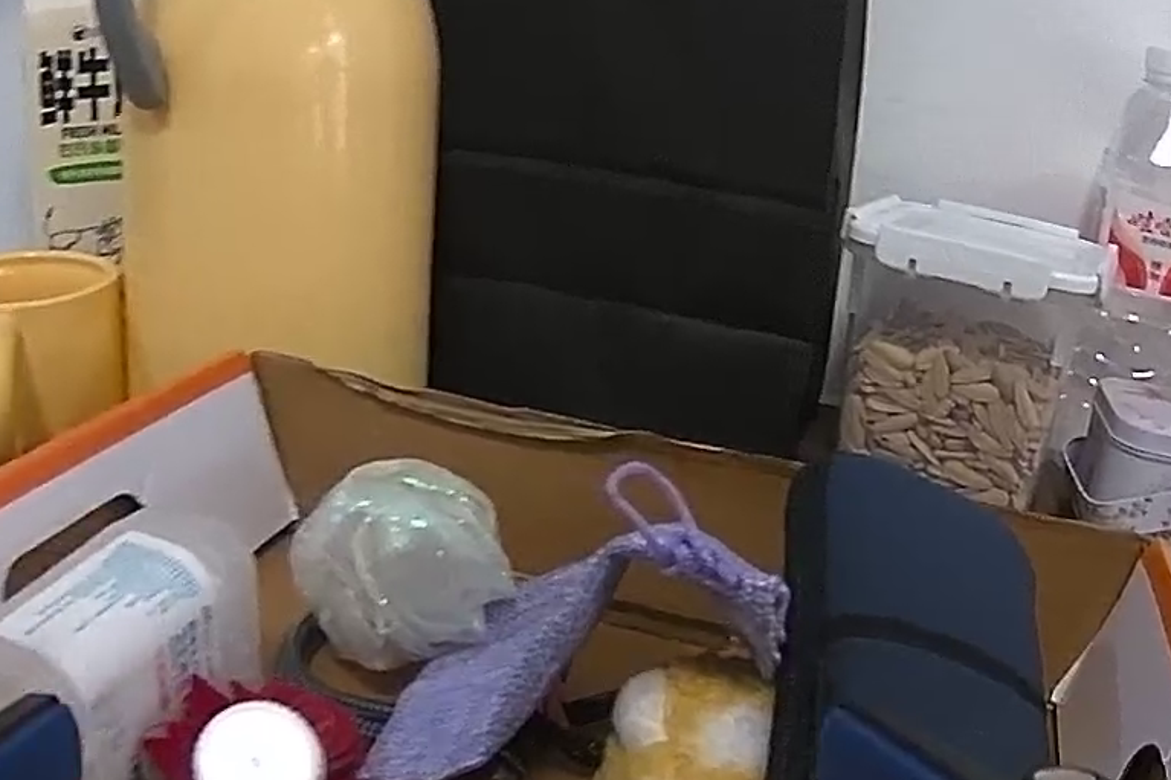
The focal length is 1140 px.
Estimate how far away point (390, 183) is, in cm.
46.4
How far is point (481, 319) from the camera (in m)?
0.576
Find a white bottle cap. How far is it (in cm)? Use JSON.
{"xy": [261, 759], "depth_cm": 24.7}
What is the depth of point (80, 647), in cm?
24.8
